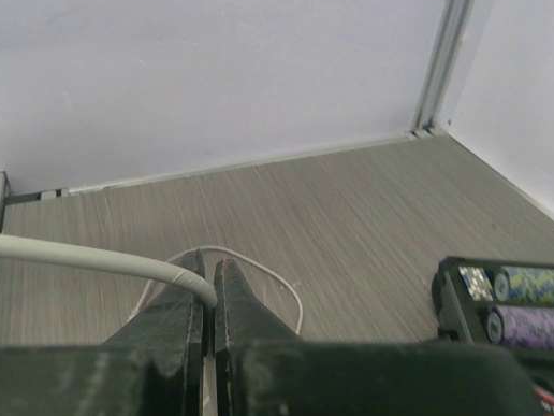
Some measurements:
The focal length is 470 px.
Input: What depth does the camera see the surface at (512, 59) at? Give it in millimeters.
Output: That's 706 mm.
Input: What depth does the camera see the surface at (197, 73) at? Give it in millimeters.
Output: That's 684 mm.
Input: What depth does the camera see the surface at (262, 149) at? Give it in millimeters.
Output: That's 813 mm.
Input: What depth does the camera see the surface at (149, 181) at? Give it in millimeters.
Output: That's 675 mm.
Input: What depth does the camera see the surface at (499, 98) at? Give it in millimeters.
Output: That's 738 mm.
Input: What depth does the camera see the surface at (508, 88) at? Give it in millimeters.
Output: That's 723 mm.
